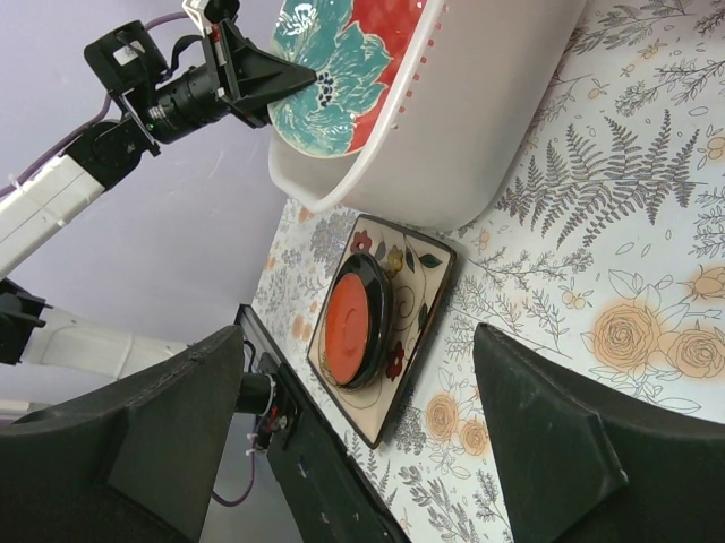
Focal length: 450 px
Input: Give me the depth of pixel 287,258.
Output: 32.1 inches
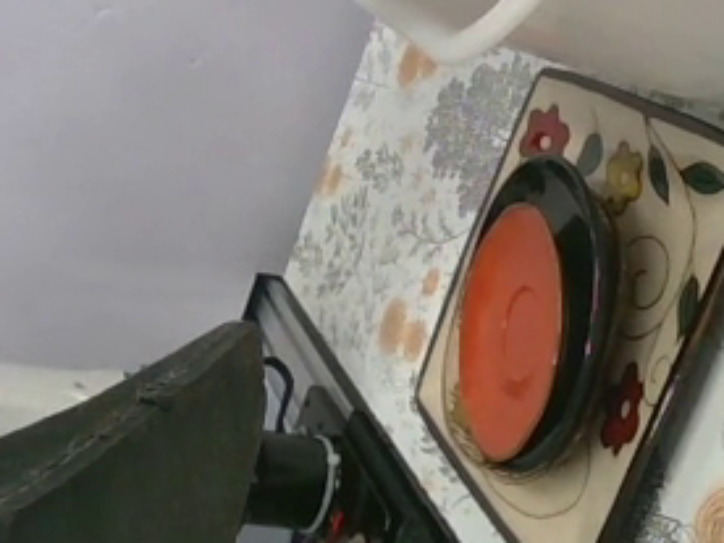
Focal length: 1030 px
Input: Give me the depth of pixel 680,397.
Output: 16.6 inches
